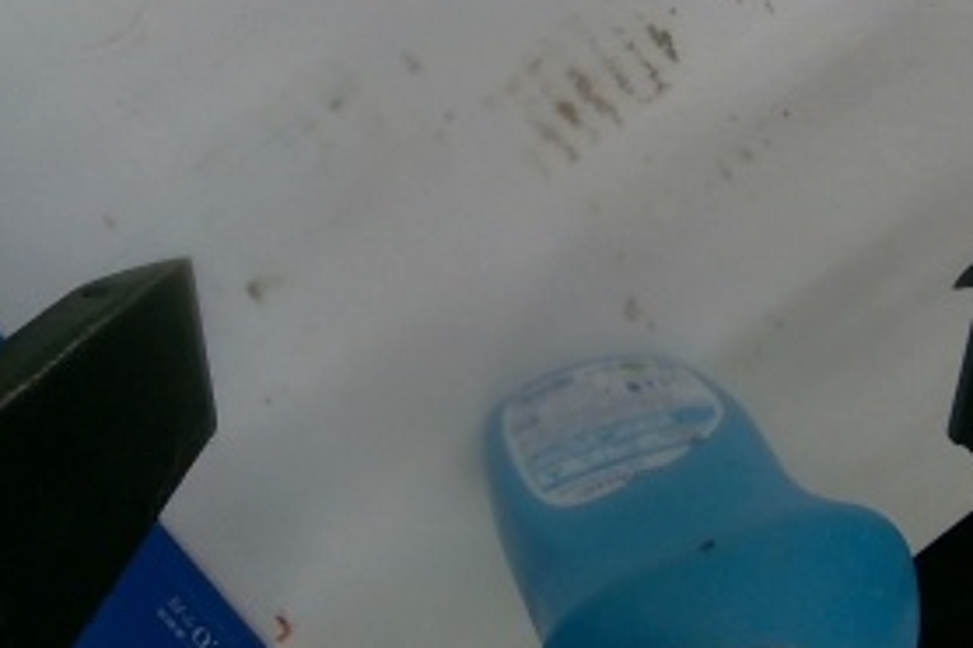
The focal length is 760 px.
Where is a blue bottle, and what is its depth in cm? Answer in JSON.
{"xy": [698, 572], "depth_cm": 14.9}
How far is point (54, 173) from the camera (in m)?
0.273
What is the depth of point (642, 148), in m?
0.293
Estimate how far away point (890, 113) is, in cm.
30.0
